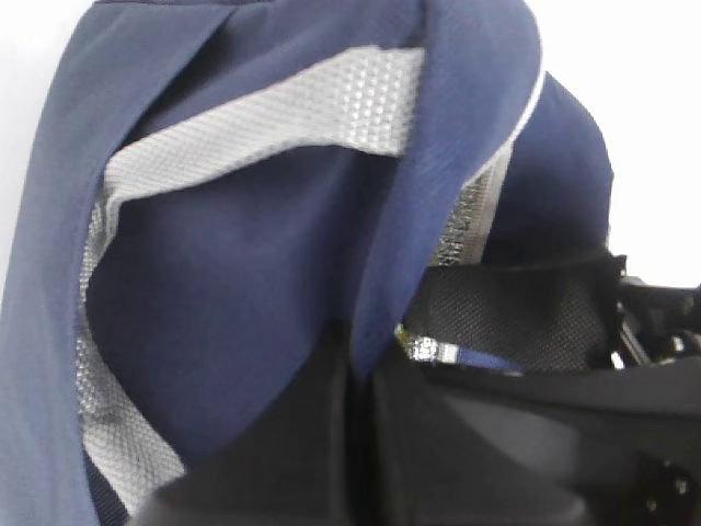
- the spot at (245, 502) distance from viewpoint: 5.5 cm
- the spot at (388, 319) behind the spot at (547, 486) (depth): 3.5 cm
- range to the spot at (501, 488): 6.1 cm
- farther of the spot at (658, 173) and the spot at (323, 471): The spot at (658, 173)
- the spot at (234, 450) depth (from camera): 6.8 cm
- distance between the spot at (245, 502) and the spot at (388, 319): 4.8 cm
